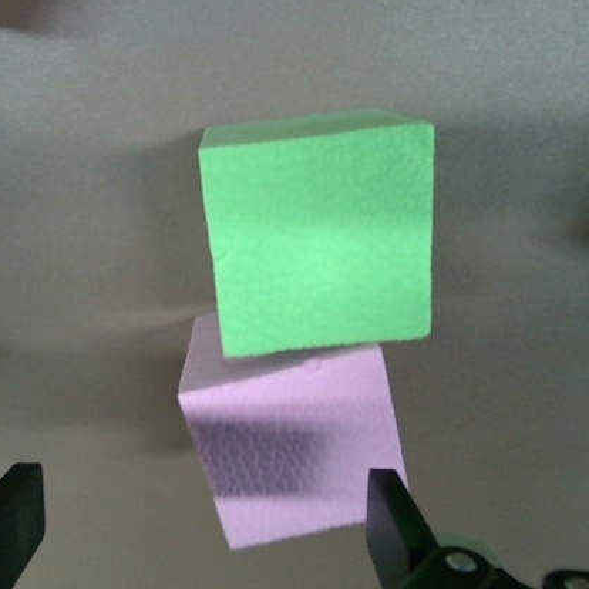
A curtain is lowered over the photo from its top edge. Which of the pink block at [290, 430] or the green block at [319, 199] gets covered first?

the green block

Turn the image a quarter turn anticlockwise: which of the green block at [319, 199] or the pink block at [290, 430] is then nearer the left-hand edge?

the green block

